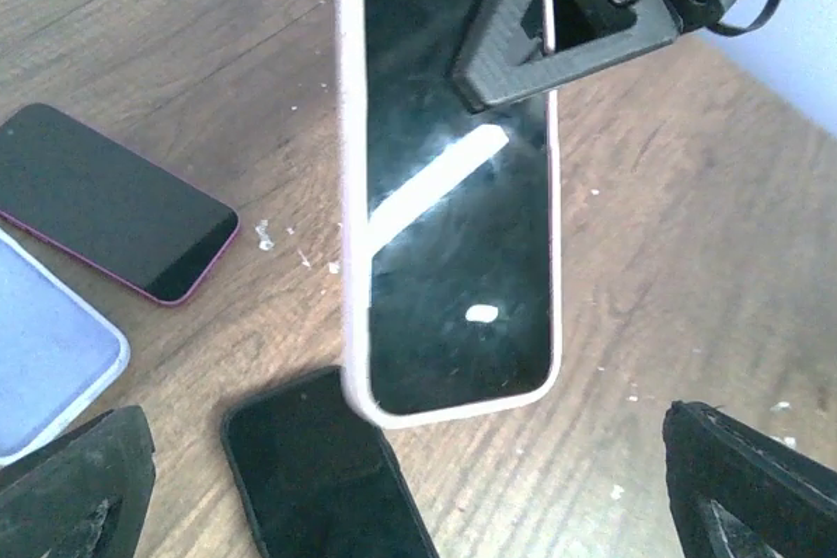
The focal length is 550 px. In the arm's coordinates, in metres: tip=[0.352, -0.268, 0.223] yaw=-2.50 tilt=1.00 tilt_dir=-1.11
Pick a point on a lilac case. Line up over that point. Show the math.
Lilac case: pixel (34, 354)
Spot straight below the gripper: (294, 519)
Offset right in the image: about -0.134 m
Offset up in the image: about 0.071 m
Image right, in the arm's axes = (cos(yaw), sin(yaw)) = (cos(-2.50), sin(-2.50)) = (-0.801, -0.598)
Image up, in the arm's axes = (-sin(yaw), cos(yaw)) = (0.598, -0.801)
Move = offset right * image right + offset up * image up = -0.134 * (-0.801, -0.598) + 0.071 * (0.598, -0.801) = (0.150, 0.023) m
Target = tip + move = (0.352, -0.268) + (0.150, 0.023) = (0.502, -0.245) m
Length of the move = sqrt(0.150^2 + 0.023^2) = 0.152 m
Lined up before the move (within 0.02 m)? 0.152 >= 0.02, so no
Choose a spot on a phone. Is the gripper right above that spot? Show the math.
Phone: pixel (46, 171)
Spot straight below the gripper: (294, 519)
Offset right in the image: about -0.156 m
Offset up in the image: about 0.174 m
Image right, in the arm's axes = (cos(yaw), sin(yaw)) = (cos(-2.50), sin(-2.50)) = (-0.801, -0.598)
Image up, in the arm's axes = (-sin(yaw), cos(yaw)) = (0.598, -0.801)
Move = offset right * image right + offset up * image up = -0.156 * (-0.801, -0.598) + 0.174 * (0.598, -0.801) = (0.229, -0.046) m
Target = tip + move = (0.352, -0.268) + (0.229, -0.046) = (0.581, -0.314) m
Length of the move = sqrt(0.229^2 + (-0.046)^2) = 0.234 m
Lined up (within 0.02 m)? 0.234 >= 0.02, so no
